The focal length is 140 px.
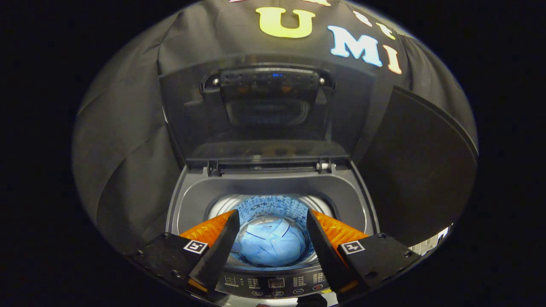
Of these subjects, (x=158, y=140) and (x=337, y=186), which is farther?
(x=158, y=140)

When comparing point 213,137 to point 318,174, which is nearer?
point 213,137

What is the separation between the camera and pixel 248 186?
0.280 meters

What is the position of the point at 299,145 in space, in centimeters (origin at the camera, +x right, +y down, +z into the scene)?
(4.7, -3.1, 27.1)

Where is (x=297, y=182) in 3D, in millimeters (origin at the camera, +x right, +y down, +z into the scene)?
(44, 53, 277)

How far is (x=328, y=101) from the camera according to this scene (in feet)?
0.662

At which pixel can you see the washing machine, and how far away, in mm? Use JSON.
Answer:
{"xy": [273, 187], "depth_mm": 283}

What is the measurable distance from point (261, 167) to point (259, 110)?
13.8 cm

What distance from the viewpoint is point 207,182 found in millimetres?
265

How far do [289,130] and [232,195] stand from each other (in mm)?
200

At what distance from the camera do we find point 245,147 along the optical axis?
269mm

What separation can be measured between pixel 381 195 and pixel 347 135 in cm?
17.2

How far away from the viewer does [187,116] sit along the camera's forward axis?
21.0 centimetres

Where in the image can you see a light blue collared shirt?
[273,244]

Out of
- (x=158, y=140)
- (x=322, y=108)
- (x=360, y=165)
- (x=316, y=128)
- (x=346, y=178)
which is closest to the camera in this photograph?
(x=322, y=108)

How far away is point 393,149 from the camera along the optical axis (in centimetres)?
20.6

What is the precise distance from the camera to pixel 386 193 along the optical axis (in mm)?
218

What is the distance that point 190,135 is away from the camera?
23.9 cm

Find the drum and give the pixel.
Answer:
[313,202]

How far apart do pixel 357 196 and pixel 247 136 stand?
0.259 metres
